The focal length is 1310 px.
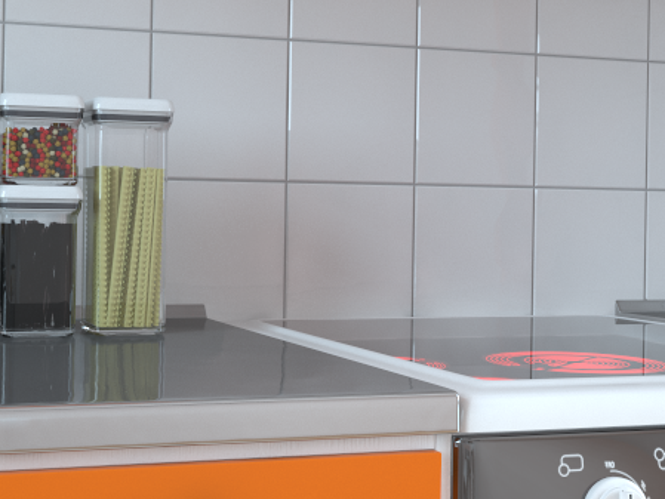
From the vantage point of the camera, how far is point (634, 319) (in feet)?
5.92

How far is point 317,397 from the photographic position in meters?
1.02

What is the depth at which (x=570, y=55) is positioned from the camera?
189cm

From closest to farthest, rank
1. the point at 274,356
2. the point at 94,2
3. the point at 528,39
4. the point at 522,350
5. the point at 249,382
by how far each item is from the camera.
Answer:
the point at 249,382, the point at 274,356, the point at 522,350, the point at 94,2, the point at 528,39

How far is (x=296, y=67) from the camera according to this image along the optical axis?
1720 millimetres

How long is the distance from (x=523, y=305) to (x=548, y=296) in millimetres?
42

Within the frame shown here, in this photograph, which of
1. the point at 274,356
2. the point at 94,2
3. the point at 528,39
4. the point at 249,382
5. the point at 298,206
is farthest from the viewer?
the point at 528,39

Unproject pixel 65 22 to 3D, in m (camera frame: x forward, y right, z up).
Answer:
(1.60, -0.33, 0.28)

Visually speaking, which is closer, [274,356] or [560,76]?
[274,356]

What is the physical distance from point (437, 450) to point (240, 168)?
70cm

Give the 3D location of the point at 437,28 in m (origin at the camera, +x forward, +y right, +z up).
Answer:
(1.80, 0.14, 0.30)

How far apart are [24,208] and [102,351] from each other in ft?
0.67

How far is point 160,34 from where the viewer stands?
1.65 meters

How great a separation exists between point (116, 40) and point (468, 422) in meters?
0.78

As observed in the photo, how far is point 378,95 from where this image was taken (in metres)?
1.77

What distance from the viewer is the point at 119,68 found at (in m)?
1.63

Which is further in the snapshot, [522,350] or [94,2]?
[94,2]

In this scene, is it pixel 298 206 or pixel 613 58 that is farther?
pixel 613 58

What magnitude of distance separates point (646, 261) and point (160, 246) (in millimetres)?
821

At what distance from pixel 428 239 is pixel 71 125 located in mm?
595

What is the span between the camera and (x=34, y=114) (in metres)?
1.38

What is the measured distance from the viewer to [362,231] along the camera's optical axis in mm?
1767

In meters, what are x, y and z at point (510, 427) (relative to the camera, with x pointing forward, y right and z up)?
(1.09, 0.14, -0.14)
